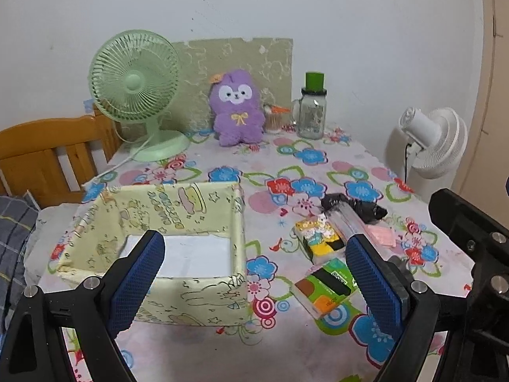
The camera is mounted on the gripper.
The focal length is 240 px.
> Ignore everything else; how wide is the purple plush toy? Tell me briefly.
12.7 cm
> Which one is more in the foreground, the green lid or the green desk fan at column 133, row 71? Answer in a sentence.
The green desk fan is closest.
